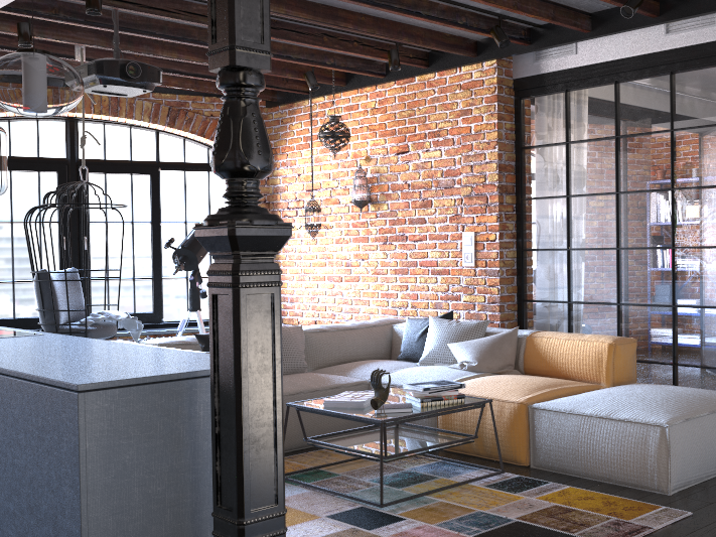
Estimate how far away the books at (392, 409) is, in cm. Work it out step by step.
Endpoints: (376, 412), (412, 411)
True size ≈ 18.1 cm
Size in pixels = √((412 - 376)² + (412 - 411)²) = 36 px
Focal length ≈ 890 px
Depth = focal length · true size / size in pixels = 890 · 18.1 / 36 = 447.5 cm
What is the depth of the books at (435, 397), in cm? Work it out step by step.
Endpoints: (408, 398), (465, 397)
True size ≈ 29.4 cm
Size in pixels = √((465 - 408)² + (398 - 397)²) = 57 px
Depth = focal length · true size / size in pixels = 890 · 29.4 / 57 = 459.1 cm
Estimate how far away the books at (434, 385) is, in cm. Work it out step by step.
Endpoints: (403, 387), (464, 384)
True size ≈ 31.5 cm
Size in pixels = √((464 - 403)² + (387 - 384)²) = 61 px
Depth = focal length · true size / size in pixels = 890 · 31.5 / 61 = 459.6 cm
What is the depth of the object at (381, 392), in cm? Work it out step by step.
Endpoints: (379, 368), (379, 410)
True size ≈ 19.9 cm
Size in pixels = 410 - 368 = 42 px
Depth = focal length · true size / size in pixels = 890 · 19.9 / 42 = 421.7 cm
